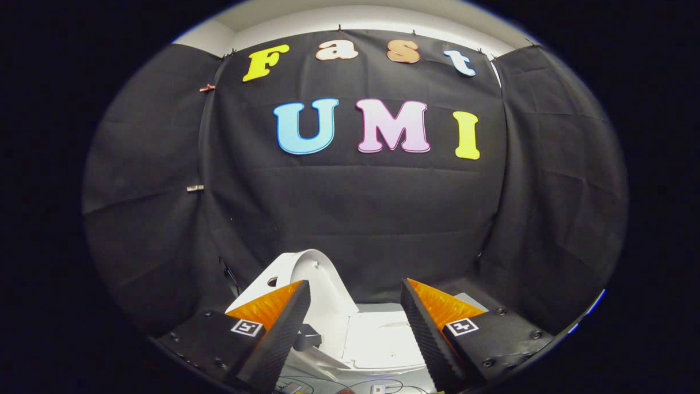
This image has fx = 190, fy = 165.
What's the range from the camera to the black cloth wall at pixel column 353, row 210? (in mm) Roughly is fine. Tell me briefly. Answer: Estimated at 931 mm.
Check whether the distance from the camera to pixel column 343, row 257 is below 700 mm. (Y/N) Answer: N.
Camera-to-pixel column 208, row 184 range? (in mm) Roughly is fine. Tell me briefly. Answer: Around 833 mm.
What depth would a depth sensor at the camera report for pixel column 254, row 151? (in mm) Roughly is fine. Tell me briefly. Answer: Looks like 835 mm.
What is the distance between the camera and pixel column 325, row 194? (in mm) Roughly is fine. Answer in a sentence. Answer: It's about 908 mm away.
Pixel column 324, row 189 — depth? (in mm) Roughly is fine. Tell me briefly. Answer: Maybe 901 mm.
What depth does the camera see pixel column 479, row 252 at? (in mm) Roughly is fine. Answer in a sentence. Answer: Pixel column 479, row 252 sits about 1022 mm away.
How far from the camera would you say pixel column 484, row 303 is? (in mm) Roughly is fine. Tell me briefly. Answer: 898 mm from the camera.
